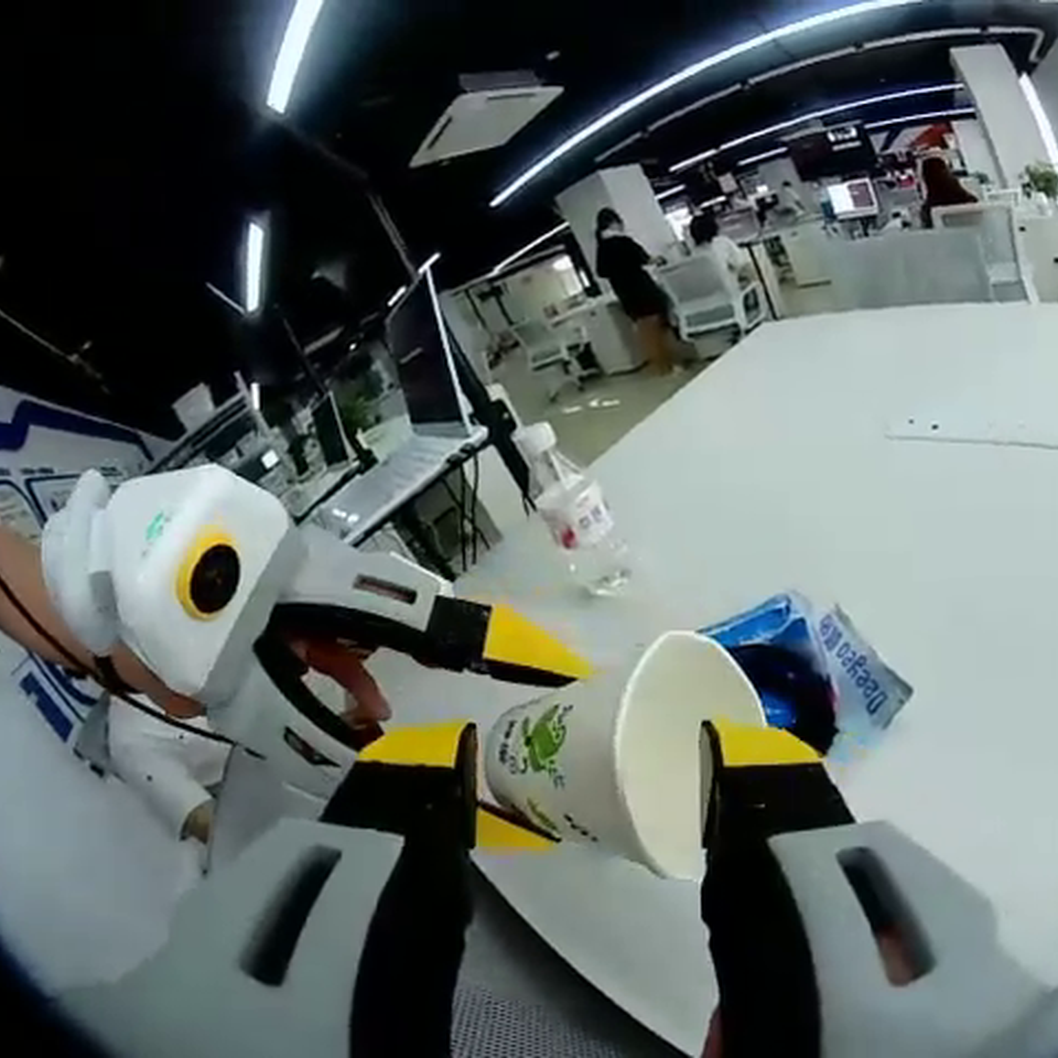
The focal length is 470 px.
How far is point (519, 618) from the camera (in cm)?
16.4
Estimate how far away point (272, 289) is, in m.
3.54
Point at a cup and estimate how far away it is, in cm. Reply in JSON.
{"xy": [594, 759], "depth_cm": 9.8}
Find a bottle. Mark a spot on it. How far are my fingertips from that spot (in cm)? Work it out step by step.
Where the fingertips would meet: pixel (613, 704), depth ≈ 12.8 cm
Bottle: pixel (569, 501), depth ≈ 39.9 cm
Ahead = object depth - fingertip depth = 39.9 - 12.8 = 27.1 cm
Right of the fingertips ≈ -1.5 cm
Down from the fingertips ≈ -6.7 cm
Distance = √(ahead² + right² + down²) = √(27.1² + (-1.5)² + (-6.7)²) = 28.0 cm
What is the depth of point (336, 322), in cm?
456.9
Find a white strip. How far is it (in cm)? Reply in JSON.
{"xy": [521, 181], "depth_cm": 418.8}
